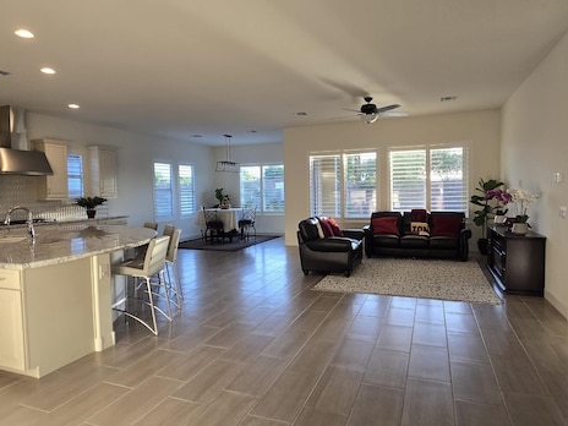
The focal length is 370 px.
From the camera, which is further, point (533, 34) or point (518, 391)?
point (533, 34)

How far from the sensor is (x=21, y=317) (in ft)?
9.12

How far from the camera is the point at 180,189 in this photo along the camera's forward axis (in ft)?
35.7

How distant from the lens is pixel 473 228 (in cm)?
772

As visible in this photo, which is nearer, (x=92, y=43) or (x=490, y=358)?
(x=490, y=358)

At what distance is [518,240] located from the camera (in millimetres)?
4525

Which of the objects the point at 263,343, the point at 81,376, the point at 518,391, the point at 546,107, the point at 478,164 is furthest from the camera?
the point at 478,164

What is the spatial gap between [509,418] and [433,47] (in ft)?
12.2

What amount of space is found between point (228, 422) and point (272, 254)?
19.6ft

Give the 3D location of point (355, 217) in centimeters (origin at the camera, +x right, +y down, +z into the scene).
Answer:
(169, 10, 863)

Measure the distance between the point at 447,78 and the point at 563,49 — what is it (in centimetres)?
159

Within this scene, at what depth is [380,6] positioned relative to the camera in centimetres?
323

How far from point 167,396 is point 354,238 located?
517 cm

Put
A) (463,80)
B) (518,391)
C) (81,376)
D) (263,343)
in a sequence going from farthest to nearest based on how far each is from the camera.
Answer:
(463,80), (263,343), (81,376), (518,391)

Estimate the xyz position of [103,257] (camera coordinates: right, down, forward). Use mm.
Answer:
(-1632, 405, 3406)

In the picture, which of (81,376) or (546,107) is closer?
(81,376)

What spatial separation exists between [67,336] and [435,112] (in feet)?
24.0

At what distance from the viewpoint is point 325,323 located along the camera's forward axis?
385 cm

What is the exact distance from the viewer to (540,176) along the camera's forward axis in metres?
4.65

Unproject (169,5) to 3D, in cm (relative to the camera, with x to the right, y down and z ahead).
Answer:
(-96, -175, 316)

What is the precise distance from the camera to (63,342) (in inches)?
121

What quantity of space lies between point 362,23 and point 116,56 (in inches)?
108

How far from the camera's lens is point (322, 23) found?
355 cm
